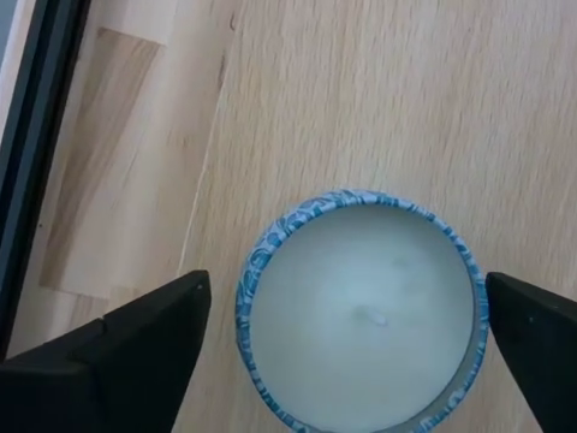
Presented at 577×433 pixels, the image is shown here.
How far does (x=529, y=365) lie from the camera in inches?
3.30

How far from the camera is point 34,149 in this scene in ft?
0.820

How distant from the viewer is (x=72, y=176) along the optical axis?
0.854 feet

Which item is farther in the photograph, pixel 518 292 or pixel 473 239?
pixel 473 239

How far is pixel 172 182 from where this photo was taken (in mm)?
263

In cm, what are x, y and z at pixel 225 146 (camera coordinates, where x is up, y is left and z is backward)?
(2.2, 1.9, -12.2)

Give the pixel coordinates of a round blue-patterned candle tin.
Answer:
(357, 309)

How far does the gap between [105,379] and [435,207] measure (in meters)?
0.102

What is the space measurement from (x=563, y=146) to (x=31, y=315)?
0.303 metres

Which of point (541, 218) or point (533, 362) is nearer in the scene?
point (533, 362)

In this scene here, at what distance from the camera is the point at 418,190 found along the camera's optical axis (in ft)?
0.406

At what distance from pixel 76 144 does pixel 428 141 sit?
8.99 inches

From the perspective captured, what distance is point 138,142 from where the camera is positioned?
0.263 metres

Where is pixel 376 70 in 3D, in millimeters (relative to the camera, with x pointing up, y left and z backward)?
(47, -29, -124)

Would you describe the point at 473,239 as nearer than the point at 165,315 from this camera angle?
No

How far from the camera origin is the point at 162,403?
8.2 cm

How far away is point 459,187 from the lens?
0.125 metres

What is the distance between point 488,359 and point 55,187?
263 mm
